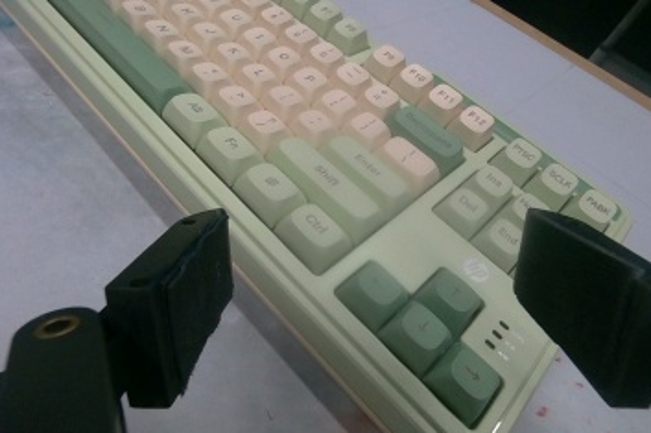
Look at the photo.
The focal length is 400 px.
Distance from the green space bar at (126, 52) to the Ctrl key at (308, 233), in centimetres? About 11.6 centimetres.
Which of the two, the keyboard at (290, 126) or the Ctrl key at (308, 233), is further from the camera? The keyboard.
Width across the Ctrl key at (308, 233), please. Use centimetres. About 2.2 centimetres.
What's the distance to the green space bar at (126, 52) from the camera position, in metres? About 0.170 metres.
